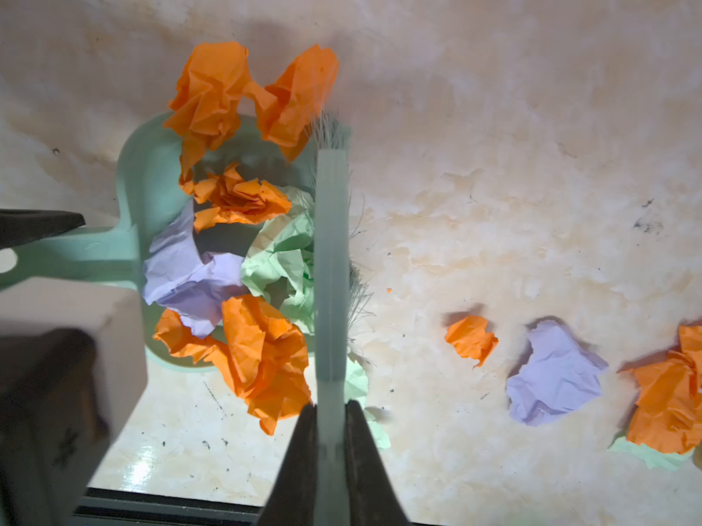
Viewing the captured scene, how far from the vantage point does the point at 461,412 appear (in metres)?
0.26

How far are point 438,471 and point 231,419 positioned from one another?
18.6cm

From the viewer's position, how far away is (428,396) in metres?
0.25

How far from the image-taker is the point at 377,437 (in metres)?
0.25

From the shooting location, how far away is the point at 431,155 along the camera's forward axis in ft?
0.66

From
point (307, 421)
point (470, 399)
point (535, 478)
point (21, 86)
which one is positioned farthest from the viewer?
point (535, 478)

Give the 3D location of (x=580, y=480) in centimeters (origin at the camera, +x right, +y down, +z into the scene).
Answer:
(21.9, 19.4, 30.9)

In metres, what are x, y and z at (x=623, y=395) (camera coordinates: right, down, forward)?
(0.243, 0.111, 0.289)

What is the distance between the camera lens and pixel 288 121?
0.15m

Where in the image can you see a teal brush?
[332, 255]

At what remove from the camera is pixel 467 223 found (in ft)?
0.71

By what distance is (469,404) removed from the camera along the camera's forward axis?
0.861 feet

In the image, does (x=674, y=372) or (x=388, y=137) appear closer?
(x=388, y=137)

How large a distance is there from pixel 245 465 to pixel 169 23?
0.29 m

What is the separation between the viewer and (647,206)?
9.46 inches

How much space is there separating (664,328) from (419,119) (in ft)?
0.91

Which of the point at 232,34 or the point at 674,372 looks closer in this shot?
the point at 232,34

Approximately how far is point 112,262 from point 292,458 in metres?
0.14
